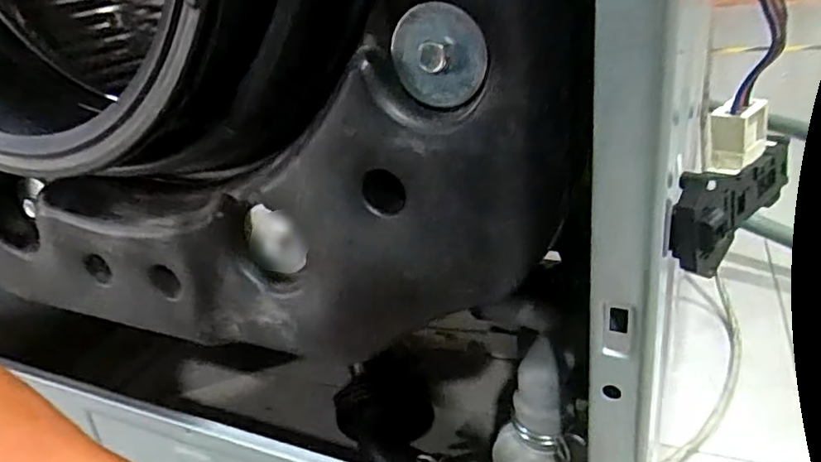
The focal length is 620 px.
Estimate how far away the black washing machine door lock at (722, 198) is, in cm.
28.3
